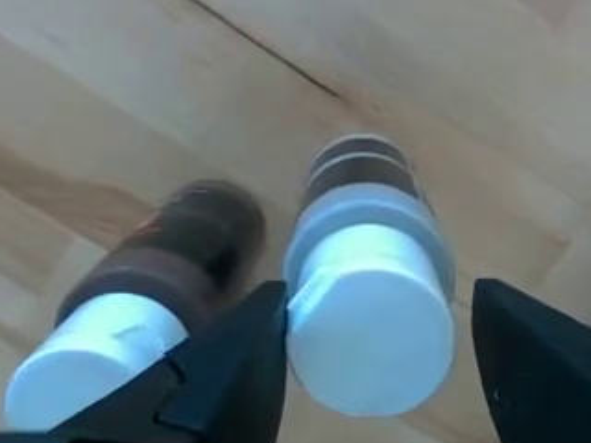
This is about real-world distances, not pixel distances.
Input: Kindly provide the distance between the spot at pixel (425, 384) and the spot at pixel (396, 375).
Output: 5mm
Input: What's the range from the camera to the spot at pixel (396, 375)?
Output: 96mm
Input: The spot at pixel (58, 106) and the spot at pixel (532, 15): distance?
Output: 144mm
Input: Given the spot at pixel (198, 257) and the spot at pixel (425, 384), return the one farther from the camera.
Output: the spot at pixel (198, 257)
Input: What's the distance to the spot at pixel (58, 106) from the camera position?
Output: 188mm
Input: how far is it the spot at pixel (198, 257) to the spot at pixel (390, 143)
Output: 74mm
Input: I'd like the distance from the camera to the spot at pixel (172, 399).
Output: 65mm
